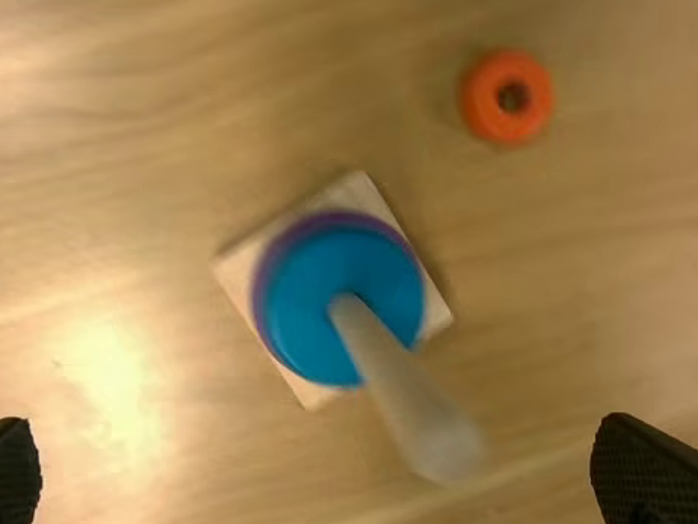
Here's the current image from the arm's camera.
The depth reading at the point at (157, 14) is 26.5cm.
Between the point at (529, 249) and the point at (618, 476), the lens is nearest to the point at (618, 476).
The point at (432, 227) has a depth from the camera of 30.0cm.
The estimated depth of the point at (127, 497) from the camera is 29.5cm.
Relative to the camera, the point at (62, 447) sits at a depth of 28.6cm.
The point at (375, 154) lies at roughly 29.0cm from the camera.
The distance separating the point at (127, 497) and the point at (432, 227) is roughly 20.7cm.
